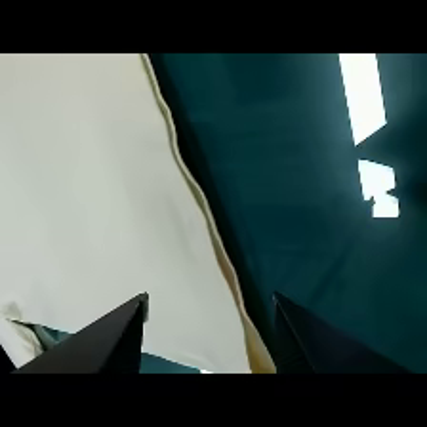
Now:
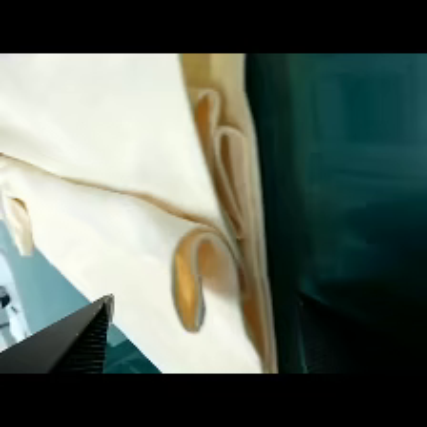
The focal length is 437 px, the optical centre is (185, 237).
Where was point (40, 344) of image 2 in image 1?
on the gripper
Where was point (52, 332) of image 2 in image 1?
on the gripper
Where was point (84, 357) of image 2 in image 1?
on the gripper
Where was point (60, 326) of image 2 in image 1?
on the gripper
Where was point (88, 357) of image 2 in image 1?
on the gripper
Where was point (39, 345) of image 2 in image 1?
on the gripper
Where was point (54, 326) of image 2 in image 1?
on the gripper
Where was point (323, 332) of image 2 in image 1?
on the gripper
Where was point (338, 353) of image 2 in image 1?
on the gripper
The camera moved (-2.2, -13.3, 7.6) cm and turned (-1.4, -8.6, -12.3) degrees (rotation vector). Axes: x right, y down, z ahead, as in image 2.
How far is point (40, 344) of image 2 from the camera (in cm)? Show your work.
Match in image 1: it moves with the camera, so can't triangulate
Estimated depth ≈ 12.0 cm
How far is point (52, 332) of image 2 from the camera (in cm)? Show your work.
Match in image 1: it moves with the camera, so can't triangulate
Estimated depth ≈ 12.8 cm
